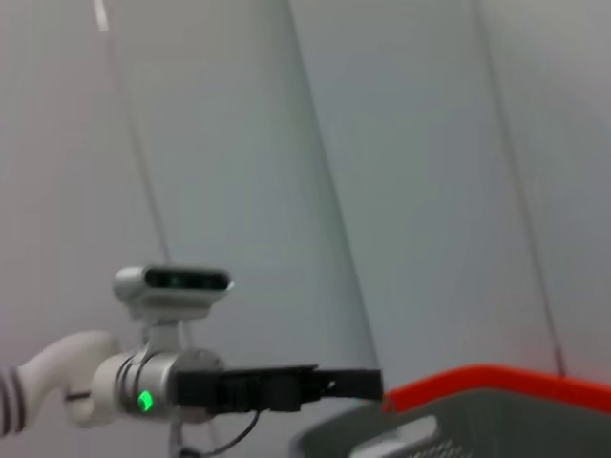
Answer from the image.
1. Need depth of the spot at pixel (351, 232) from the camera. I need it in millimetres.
~932mm
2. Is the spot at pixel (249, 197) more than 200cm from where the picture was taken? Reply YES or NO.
NO
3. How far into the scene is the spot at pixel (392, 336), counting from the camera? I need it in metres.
~0.907m
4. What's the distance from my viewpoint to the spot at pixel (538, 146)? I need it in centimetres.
~64.5cm
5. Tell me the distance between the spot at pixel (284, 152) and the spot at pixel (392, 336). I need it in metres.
~0.341m
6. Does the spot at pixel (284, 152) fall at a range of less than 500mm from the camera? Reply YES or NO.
NO
